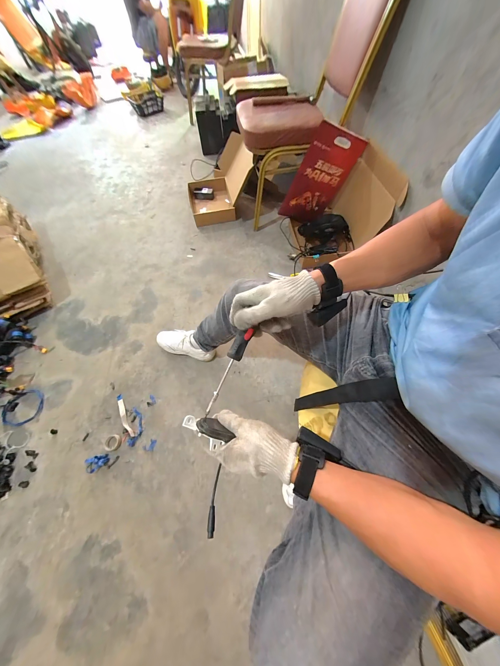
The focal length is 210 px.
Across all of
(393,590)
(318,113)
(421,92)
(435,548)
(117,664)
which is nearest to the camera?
(435,548)

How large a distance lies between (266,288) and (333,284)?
0.355 ft

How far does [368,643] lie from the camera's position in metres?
0.213

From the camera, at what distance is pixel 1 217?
1058 millimetres

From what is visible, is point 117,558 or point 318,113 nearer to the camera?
point 117,558

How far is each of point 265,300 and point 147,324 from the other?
2.800 ft

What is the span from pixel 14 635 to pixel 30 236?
5.312ft

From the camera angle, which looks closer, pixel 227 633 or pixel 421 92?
pixel 227 633

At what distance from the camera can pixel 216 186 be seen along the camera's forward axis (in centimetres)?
148.1

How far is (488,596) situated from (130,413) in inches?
36.32

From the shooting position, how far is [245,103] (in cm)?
100.3

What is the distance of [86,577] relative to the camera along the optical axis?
23.65 inches

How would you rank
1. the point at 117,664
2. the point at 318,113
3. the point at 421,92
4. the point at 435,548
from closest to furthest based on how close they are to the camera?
the point at 435,548
the point at 117,664
the point at 421,92
the point at 318,113

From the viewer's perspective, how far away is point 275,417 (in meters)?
0.824

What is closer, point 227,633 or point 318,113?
point 227,633

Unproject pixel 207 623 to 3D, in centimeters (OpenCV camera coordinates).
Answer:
(-11.1, 76.3, 55.4)

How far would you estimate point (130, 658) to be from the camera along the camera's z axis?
1.741ft

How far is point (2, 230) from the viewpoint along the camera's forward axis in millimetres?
1008

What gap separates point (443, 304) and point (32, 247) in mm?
1804

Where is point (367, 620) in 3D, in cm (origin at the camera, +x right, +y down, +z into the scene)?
(12.3, 30.1, 22.1)

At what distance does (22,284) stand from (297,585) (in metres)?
1.400

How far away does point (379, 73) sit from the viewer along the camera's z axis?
858 mm

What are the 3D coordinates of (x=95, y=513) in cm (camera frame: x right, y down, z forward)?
(-49.1, 57.1, 66.8)
